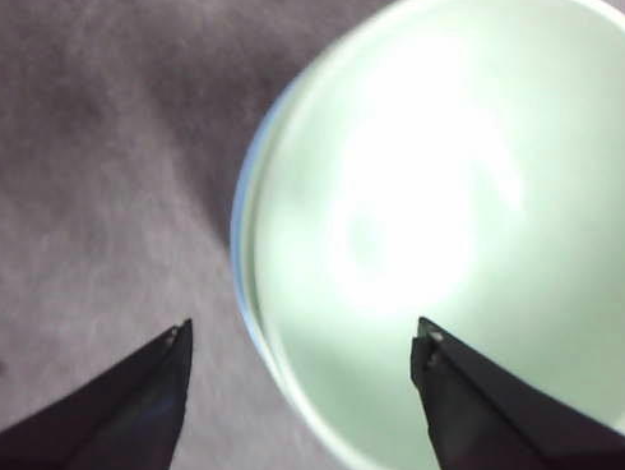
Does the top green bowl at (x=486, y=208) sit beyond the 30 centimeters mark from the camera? No
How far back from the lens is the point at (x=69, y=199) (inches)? Approximately 8.2 inches
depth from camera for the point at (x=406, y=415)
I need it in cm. Approximately 19.4 centimeters
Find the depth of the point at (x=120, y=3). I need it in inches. Approximately 8.3 inches
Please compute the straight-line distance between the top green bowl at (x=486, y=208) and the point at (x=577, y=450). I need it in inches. Approximately 6.6 inches
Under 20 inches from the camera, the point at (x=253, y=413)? Yes
